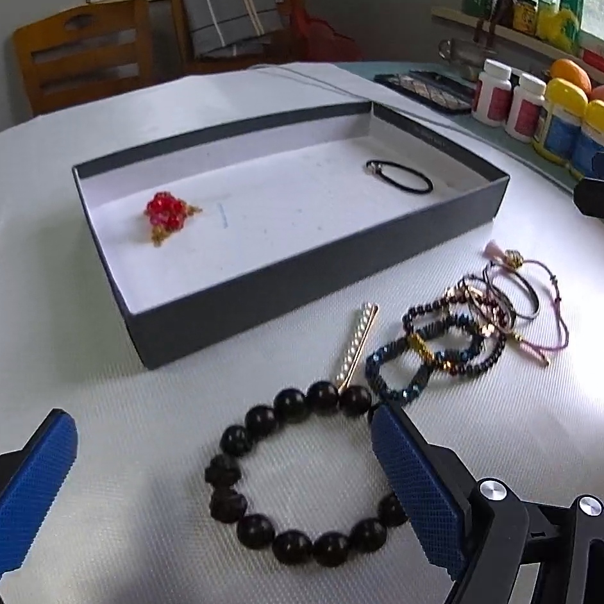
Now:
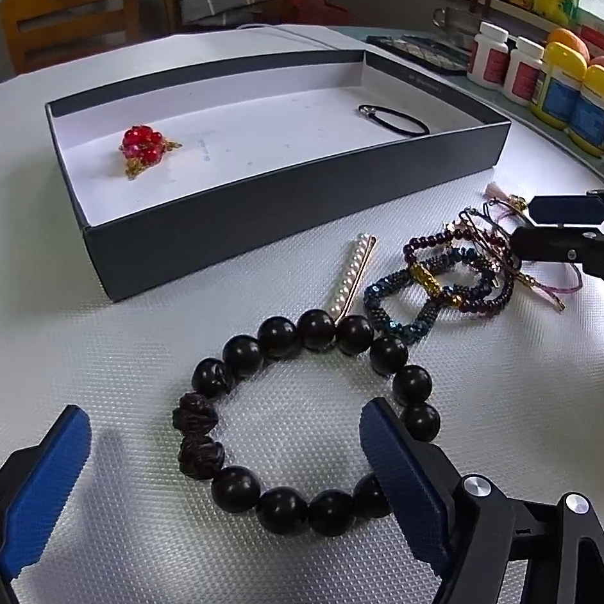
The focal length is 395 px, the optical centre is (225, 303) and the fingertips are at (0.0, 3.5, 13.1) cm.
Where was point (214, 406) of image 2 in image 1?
[238, 464]
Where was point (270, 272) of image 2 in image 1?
[284, 343]
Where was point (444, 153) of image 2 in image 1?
[443, 219]
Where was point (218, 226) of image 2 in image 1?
[239, 307]
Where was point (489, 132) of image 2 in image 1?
[488, 190]
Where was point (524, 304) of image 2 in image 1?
[510, 364]
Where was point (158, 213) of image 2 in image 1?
[188, 299]
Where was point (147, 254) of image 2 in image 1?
[178, 333]
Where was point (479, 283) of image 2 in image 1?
[469, 346]
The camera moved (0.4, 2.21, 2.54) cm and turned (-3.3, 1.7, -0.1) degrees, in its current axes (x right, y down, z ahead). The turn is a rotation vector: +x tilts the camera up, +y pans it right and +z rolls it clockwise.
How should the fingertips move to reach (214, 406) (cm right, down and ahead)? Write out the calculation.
Match in image 1: (238, 464)
Lens distortion: too large to triangulate
Estimated depth ≈ 13.2 cm
Right of the camera = (x - centre x) · depth / focal length = (214 - 225) · 13.2 / 395 = -0.4 cm
Down from the camera = (y - centre y) · depth / focal length = (406 - 303) · 13.2 / 395 = 3.4 cm
Offset = (right, down, depth) - fingertips = (-0.4, 3.4, 13.2) - (0.0, 3.5, 13.1) = (-0.4, -0.1, 0.1) cm
Between the fingers? yes
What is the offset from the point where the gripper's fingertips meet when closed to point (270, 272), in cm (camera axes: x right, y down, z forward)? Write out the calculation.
Match in image 1: (284, 343)
Lens distortion: small
With the camera's turn undone = (284, 343) rotated by (3.3, -1.7, 0.1) degrees = (272, 320)
Disparity in y = 320 - 272 = 48 px
Pixels from centre = 320 - 303 = 17 px
Depth = (focal length · move down - pixels from centre · move ahead) / disparity = (395 · 2.21 - 17 · 2.54) / 48 = (872.95 - 43.18) / 48 = 829.77 / 48 = 17.3 cm
Right of the camera = (x - centre x) · depth / focal length = (270 - 225) · 17.3 / 395 = 2.0 cm
Down from the camera = (y - centre y) · depth / focal length = (272 - 303) · 17.3 / 395 = -1.4 cm
Offset = (right, down, depth) - fingertips = (2.0, -1.4, 17.3) - (0.0, 3.5, 13.1) = (2.0, -4.9, 4.2) cm
Between the fingers? no
